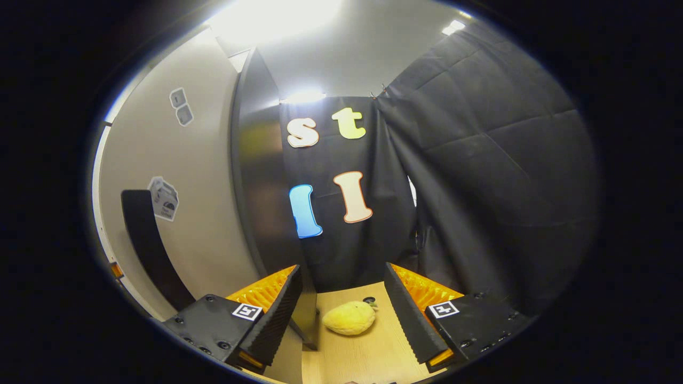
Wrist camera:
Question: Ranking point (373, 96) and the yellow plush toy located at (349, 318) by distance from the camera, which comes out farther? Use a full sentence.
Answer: Of the pair point (373, 96) and the yellow plush toy located at (349, 318), the one farther out is point (373, 96).

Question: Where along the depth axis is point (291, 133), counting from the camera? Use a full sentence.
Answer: The z-distance from the camera to point (291, 133) is 89.5 cm.

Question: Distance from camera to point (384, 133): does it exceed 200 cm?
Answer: nope

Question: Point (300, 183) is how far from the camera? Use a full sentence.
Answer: From where the picture was taken, point (300, 183) is about 88.5 cm away.

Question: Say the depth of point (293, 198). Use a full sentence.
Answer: In camera coordinates, point (293, 198) has a depth of 83.6 cm.

